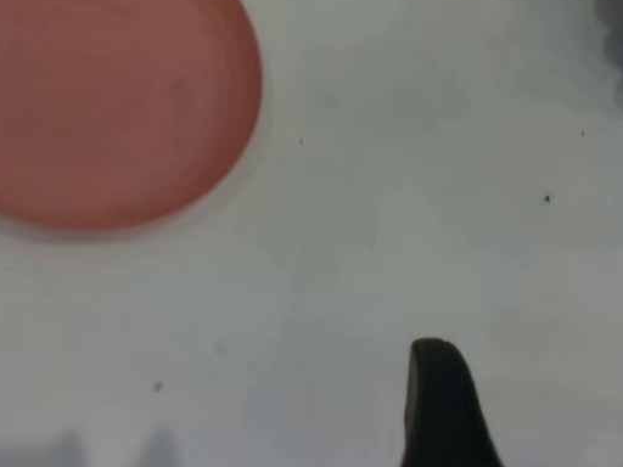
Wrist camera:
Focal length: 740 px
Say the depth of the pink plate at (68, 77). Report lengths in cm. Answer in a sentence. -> It's 40.6 cm away.
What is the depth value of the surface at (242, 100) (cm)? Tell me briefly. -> 43.7 cm or so.
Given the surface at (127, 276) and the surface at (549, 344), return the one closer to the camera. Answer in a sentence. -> That's the surface at (127, 276).
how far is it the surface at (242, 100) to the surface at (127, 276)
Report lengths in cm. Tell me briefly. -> Just about 12.6 cm.
